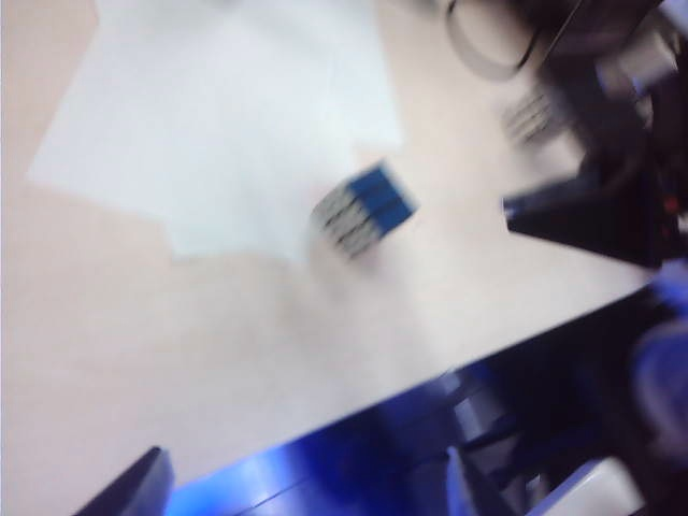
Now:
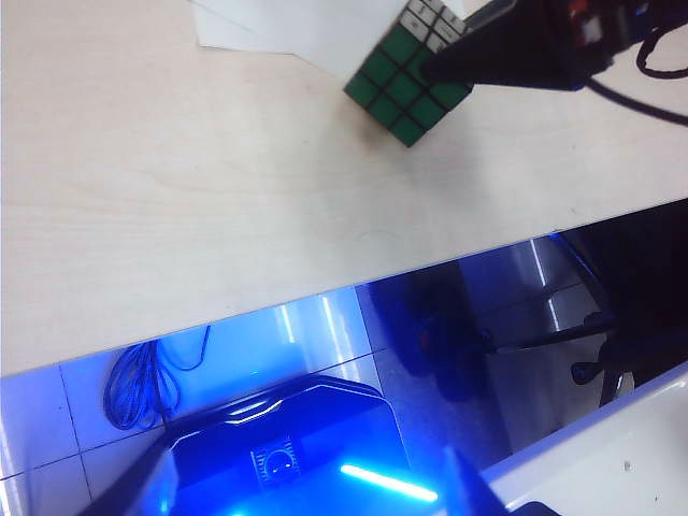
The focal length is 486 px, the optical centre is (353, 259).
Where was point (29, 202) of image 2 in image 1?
out of view
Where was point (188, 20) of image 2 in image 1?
[121, 223]
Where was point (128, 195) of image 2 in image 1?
[60, 390]
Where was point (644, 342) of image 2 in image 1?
[542, 449]
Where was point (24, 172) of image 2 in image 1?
out of view
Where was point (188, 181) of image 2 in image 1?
[119, 368]
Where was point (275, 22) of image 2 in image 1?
[199, 218]
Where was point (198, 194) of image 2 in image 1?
[128, 380]
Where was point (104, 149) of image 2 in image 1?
[38, 348]
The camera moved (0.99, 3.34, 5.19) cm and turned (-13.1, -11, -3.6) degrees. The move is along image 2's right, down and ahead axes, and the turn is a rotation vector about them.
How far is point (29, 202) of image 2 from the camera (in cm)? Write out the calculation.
Match in image 1: out of view, so can't triangulate
Estimated depth ≈ 25.8 cm
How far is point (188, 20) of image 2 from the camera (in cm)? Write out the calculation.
Match in image 1: (121, 223)
Lens distortion: small
Without the rotation = (121, 223) rotated by (13.1, 11, 3.6) degrees = (226, 102)
Disparity in y = 102 - 20 = 82 px
Pixels from centre = 102 - 259 = -157 px
Depth = (focal length · move down - pixels from centre · move ahead) / disparity = (486 · 3.34 - (-157) · 5.19) / 82 = (1623.24 - (-814.83)) / 82 = 2438.07 / 82 = 29.7 cm
